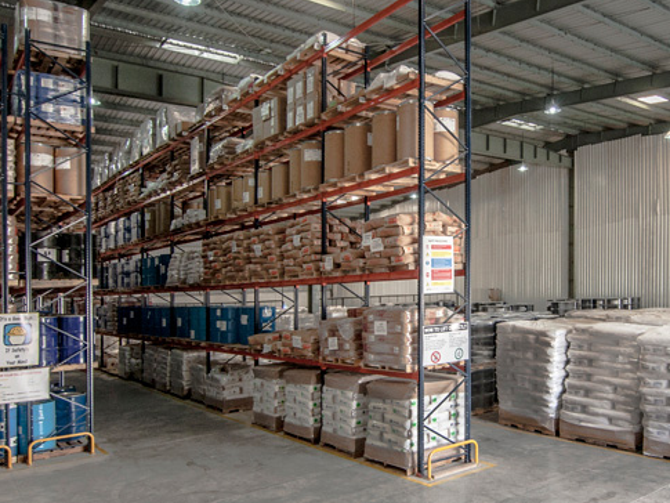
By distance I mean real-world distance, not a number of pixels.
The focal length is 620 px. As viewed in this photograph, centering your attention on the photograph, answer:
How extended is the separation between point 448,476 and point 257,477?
2.28 m

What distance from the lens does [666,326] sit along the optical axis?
795cm

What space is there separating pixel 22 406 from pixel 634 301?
58.9 ft

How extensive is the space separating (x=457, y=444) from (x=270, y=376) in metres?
3.65

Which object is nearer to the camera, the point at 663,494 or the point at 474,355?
the point at 663,494

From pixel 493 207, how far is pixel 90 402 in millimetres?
19776

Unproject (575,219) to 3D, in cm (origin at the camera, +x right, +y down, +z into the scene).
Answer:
(902, -122, 2227)

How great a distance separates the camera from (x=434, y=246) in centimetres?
747

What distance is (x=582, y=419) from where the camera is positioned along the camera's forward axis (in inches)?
323

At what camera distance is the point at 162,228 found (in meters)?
15.5

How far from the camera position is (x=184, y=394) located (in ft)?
45.2

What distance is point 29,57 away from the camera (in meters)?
8.90

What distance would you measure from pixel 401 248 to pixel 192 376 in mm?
7380

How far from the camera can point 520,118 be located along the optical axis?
1972 cm

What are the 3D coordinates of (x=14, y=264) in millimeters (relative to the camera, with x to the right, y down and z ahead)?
(-4911, 194, 10370)

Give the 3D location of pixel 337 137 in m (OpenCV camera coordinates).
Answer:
(0.06, -1.67, 9.08)

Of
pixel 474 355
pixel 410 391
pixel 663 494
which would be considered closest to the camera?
pixel 663 494

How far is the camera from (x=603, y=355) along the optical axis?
26.0 ft

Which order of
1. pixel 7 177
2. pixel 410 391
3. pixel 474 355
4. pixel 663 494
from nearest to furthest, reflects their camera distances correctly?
pixel 663 494
pixel 410 391
pixel 7 177
pixel 474 355

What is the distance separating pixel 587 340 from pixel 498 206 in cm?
1807

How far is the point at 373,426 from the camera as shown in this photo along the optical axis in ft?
26.3

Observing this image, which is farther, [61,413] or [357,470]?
[61,413]
